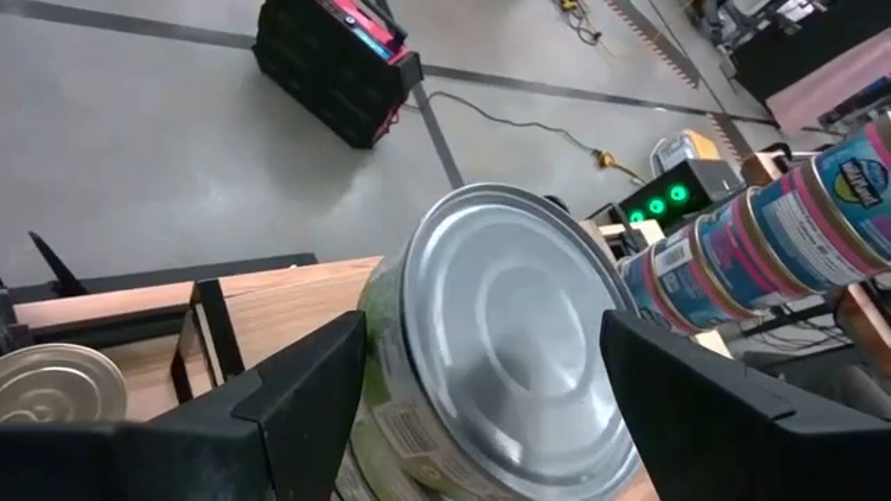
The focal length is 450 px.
(1) how far forward must the claw go to be level with the blue-and-red labelled tin at x=700, y=299
Round it. Answer in a sentence.
Solution: Moving straight along its axis, the tool tip reaches the level of the blue-and-red labelled tin at x=700, y=299 after 0.21 m.
(2) Is the blue-and-red labelled tin at x=700, y=299 on the gripper's right or left side? Answer in a sentence.
Solution: In this image, the blue-and-red labelled tin at x=700, y=299 sits on the gripper's right.
